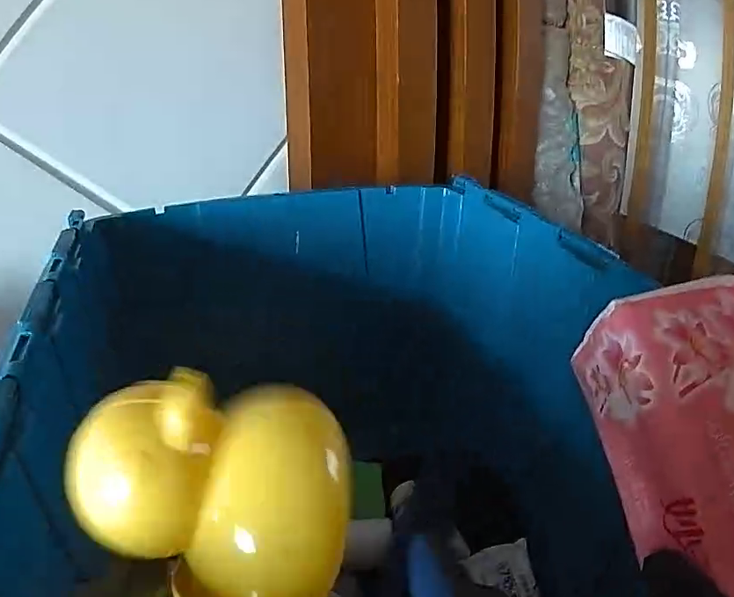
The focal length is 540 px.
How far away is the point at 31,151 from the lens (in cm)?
55.7

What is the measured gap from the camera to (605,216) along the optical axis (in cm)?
107.5

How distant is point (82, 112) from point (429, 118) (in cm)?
47.6

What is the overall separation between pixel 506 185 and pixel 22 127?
757mm

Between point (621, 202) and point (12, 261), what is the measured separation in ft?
3.805

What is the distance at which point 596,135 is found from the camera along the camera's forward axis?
1.011m

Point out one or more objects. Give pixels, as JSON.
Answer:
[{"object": "yellow duck-shaped plastic clamp toy", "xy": [214, 505]}, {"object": "blue crate", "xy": [250, 210]}]

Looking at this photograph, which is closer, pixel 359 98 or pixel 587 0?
pixel 359 98

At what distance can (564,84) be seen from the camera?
0.970m

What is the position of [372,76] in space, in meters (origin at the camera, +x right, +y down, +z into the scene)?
(0.016, -0.314, 0.719)

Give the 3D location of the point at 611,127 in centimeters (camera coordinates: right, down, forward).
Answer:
(51.3, -37.2, 101.0)

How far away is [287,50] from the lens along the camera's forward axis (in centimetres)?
67.1

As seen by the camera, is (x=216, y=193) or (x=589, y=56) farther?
(x=589, y=56)

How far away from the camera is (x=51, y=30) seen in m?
0.521

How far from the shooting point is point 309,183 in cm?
72.7

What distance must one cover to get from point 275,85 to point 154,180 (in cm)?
22.7

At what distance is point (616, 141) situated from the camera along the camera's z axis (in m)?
1.026
